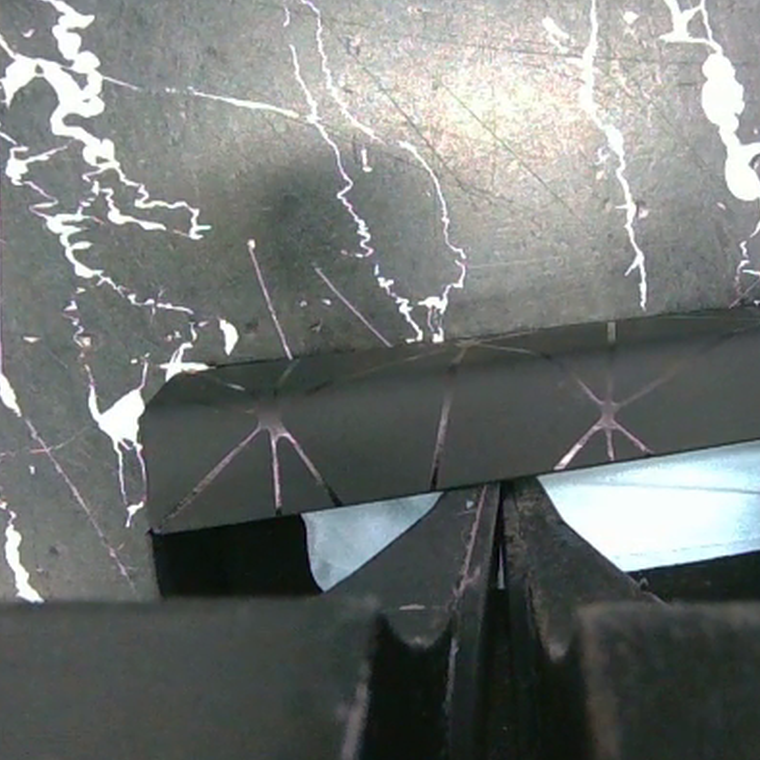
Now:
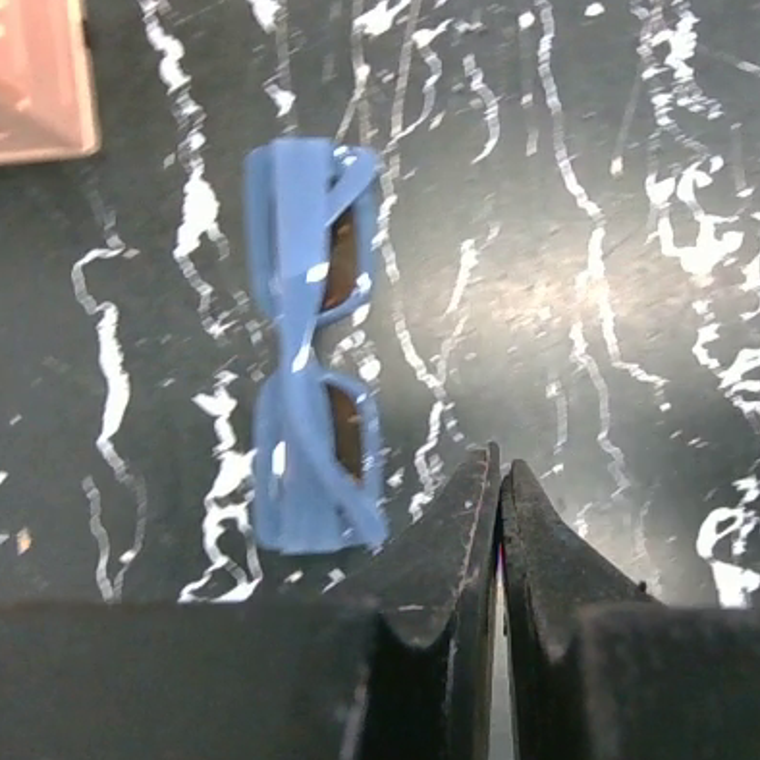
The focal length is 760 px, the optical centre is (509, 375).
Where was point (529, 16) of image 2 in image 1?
out of view
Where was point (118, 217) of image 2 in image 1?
out of view
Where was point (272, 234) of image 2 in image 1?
out of view
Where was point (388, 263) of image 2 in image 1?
out of view
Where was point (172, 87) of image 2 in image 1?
out of view
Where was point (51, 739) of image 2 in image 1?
on the gripper
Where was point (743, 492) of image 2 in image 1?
out of view
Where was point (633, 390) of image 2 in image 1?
out of view
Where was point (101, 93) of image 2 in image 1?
out of view
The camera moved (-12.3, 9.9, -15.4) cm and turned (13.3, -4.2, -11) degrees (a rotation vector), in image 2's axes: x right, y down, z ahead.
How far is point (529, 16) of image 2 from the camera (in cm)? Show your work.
Match in image 1: out of view, so can't triangulate
Depth by eye: about 28.8 cm
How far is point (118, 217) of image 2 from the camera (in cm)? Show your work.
Match in image 1: out of view, so can't triangulate
Depth by eye: about 27.5 cm
